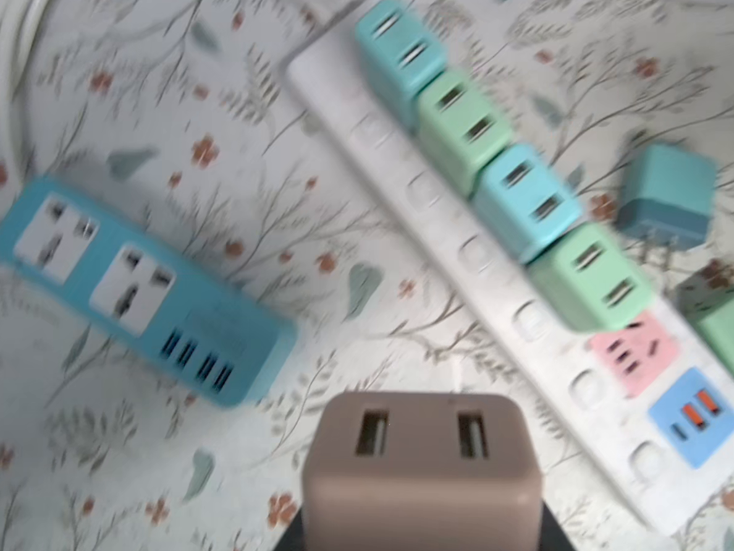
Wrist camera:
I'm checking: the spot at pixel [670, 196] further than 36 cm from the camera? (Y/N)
N

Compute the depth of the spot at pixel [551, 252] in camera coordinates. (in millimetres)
164 mm or so.

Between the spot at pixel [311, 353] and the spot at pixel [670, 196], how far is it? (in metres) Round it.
0.21 m or so.

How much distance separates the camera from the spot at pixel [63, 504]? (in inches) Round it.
10 in from the camera.

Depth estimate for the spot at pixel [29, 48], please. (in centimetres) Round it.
Close to 29 cm.

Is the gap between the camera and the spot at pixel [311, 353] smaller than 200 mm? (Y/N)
N

